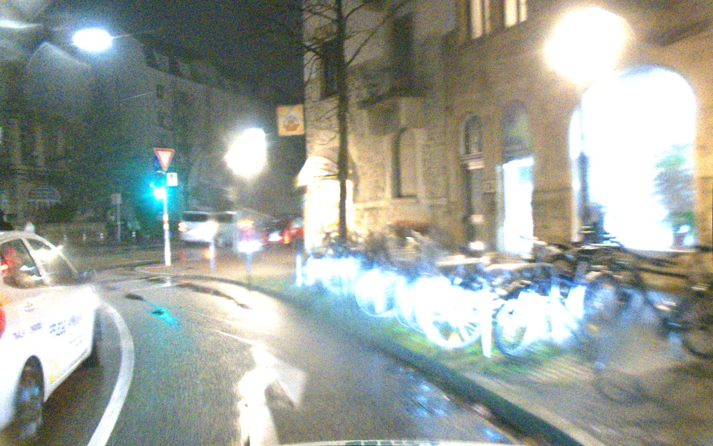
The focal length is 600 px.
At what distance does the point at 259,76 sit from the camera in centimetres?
1397

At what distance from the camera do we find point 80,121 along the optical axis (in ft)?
170

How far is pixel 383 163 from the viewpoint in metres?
18.3

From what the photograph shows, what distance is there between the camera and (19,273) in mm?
4423

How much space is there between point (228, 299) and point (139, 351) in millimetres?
4476

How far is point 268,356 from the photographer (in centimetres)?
704

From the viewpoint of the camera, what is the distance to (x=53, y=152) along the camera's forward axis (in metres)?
49.9

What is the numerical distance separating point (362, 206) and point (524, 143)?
267 inches

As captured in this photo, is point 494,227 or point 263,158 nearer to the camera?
point 494,227

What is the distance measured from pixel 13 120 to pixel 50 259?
153 feet

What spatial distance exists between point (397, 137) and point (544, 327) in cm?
1221

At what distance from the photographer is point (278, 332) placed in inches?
319

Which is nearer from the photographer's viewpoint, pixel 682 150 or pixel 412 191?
pixel 682 150

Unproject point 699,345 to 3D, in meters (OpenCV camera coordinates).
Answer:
(3.30, 1.17, 5.87)

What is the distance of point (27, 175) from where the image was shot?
45213mm

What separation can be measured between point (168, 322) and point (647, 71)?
9.15 metres

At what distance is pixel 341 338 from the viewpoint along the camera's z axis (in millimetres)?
7933

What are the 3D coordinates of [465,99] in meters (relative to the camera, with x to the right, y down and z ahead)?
(2.63, -2.90, 15.25)

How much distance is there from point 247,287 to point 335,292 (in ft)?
12.4

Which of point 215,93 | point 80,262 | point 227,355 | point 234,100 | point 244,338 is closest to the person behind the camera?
point 80,262

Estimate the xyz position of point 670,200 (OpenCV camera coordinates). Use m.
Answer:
(5.17, -0.31, 10.05)

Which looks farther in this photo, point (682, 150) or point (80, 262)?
point (682, 150)

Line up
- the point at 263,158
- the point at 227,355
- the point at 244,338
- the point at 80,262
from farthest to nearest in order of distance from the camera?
1. the point at 263,158
2. the point at 244,338
3. the point at 227,355
4. the point at 80,262
